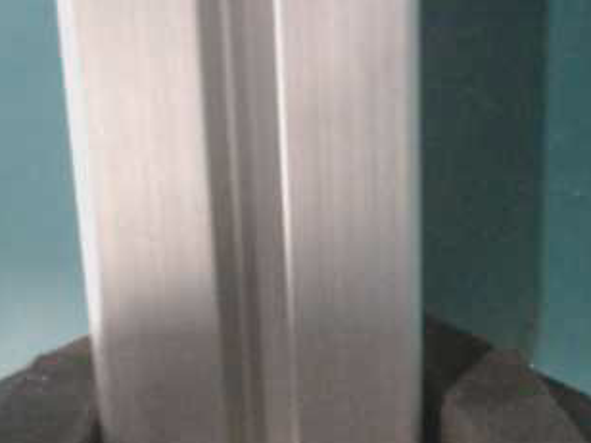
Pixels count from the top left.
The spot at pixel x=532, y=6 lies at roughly 6.3 inches from the camera.
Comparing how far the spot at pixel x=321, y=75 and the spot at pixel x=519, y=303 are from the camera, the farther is the spot at pixel x=519, y=303.
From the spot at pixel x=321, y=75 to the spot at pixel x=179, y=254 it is 0.8 inches.
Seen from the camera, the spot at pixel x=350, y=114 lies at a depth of 4.3 inches.
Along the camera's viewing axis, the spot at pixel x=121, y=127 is 4.3 inches out.
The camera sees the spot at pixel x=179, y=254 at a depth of 4.4 inches.
